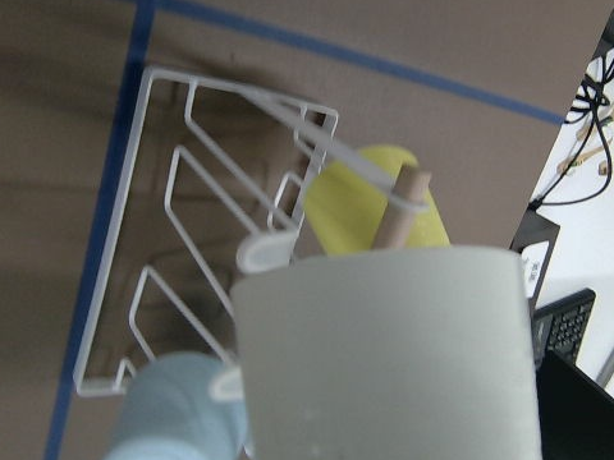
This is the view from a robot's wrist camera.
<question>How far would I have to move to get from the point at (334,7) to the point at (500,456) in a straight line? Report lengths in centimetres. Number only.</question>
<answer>33.2</answer>
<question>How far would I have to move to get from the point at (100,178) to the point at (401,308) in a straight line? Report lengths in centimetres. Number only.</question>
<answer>29.3</answer>
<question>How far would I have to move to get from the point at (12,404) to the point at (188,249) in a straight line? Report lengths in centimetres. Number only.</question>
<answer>15.1</answer>
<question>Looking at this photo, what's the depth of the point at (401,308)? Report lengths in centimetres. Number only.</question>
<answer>11.1</answer>
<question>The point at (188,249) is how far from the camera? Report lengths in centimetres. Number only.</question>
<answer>41.3</answer>
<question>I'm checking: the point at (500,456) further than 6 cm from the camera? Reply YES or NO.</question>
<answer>YES</answer>
